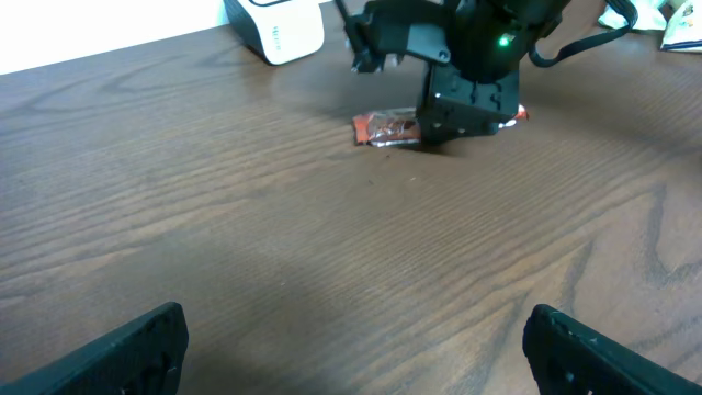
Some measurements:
Which of the spot at pixel (x=261, y=360) and the spot at pixel (x=388, y=229) is at the front, depth-wise?
=> The spot at pixel (x=261, y=360)
Which of the spot at pixel (x=165, y=134) and the spot at pixel (x=682, y=20) is at the front, depth-wise?
=> The spot at pixel (x=165, y=134)
Which of the spot at pixel (x=407, y=223) and the spot at pixel (x=121, y=133) is at the front, depth-wise?
=> The spot at pixel (x=407, y=223)
please estimate depth for the spot at pixel (x=79, y=185)
=> 30.1 centimetres
